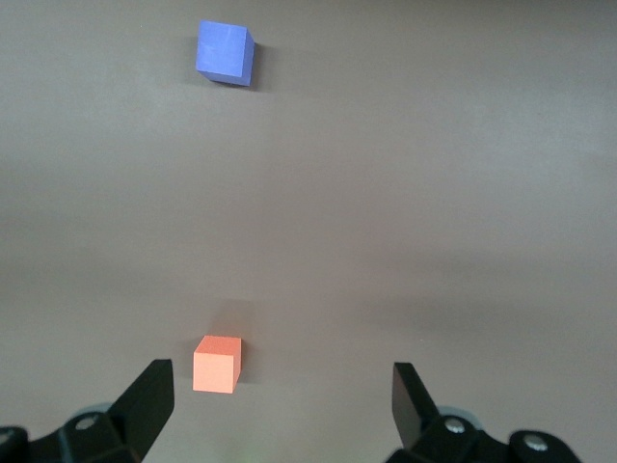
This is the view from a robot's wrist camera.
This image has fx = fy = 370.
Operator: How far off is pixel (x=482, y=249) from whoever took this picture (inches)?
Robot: About 23in
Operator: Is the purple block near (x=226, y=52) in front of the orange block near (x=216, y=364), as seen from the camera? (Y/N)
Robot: Y
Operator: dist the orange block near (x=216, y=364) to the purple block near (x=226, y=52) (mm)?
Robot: About 432mm
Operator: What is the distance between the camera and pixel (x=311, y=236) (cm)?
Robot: About 57cm
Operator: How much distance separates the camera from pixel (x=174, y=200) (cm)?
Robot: About 56cm
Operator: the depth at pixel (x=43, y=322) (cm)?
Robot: About 60cm
